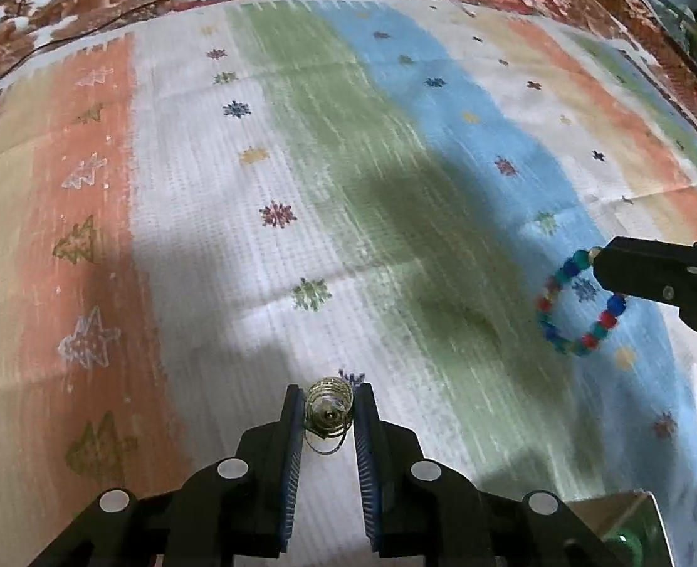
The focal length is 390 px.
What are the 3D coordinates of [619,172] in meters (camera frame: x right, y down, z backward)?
(0.293, -0.123, -0.328)

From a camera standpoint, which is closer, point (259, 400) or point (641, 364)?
point (259, 400)

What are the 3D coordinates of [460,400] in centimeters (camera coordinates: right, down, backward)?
(6.1, 6.2, -19.5)

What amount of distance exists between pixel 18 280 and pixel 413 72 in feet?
1.280

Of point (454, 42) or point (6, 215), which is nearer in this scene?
point (6, 215)

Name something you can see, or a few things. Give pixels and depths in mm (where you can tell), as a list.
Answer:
- striped cloth [334, 153]: 271 mm
- small gold wire coil [328, 410]

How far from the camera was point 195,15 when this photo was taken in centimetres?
37.0

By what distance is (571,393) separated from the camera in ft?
0.672

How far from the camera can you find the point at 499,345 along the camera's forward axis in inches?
8.45

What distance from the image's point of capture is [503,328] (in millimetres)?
220

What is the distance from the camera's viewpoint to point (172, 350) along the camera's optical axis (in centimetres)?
18.6

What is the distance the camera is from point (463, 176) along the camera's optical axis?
279 mm

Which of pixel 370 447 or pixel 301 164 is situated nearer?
pixel 370 447

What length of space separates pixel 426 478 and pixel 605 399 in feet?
0.672

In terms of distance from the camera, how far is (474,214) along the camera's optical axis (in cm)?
26.2

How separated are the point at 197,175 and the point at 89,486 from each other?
0.674 ft

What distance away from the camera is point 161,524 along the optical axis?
0.059 m

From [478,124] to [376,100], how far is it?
0.094 m
